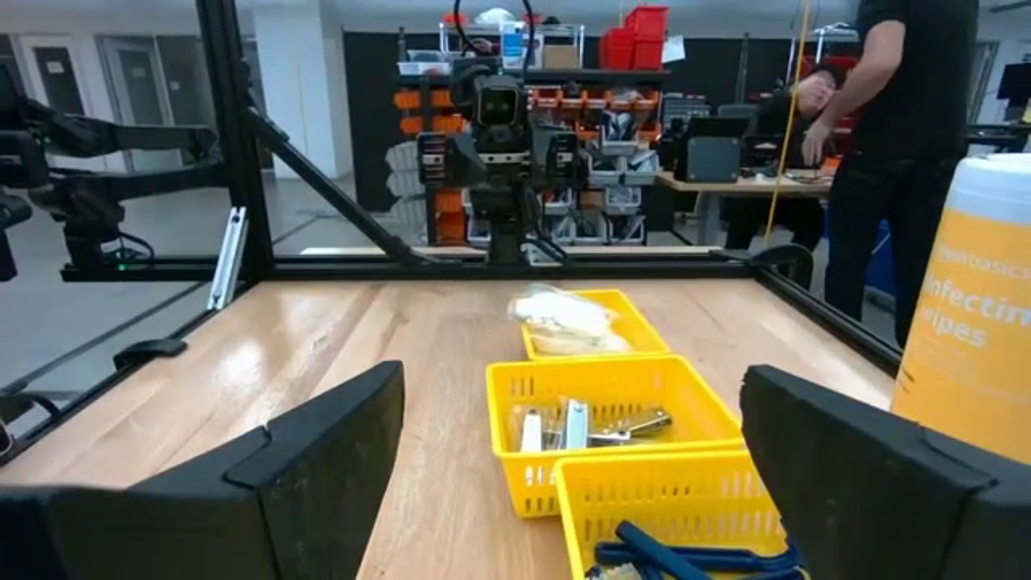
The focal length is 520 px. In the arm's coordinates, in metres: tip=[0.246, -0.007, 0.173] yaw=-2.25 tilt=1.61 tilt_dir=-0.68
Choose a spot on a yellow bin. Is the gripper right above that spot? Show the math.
Yellow bin: at (629, 385)
Where the gripper would land: below the picture
Gap right in the picture ≈ 0.073 m
Gap up in the picture ≈ 0.258 m
Picture right, in the arm's axes = (cos(yaw), sin(yaw)) = (cos(-2.25), sin(-2.25)) = (-0.628, -0.778)
Picture up, in the arm's axes = (-sin(yaw), cos(yaw)) = (0.778, -0.628)
Move = gap right × picture right + gap up × picture up = 0.073 × (-0.628, -0.778) + 0.258 × (0.778, -0.628) = (0.155, -0.219) m
New position = tip + move = (0.246, -0.007) + (0.155, -0.219) = (0.401, -0.226) m
Distance to move = √(0.155² + (-0.219)²) = 0.268 m
Lined up (within 0.02 m)? 0.268 ≥ 0.02, so no
